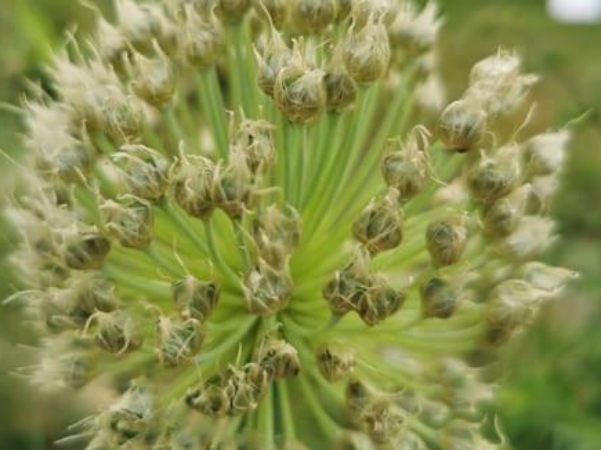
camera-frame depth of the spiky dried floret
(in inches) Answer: 6.9
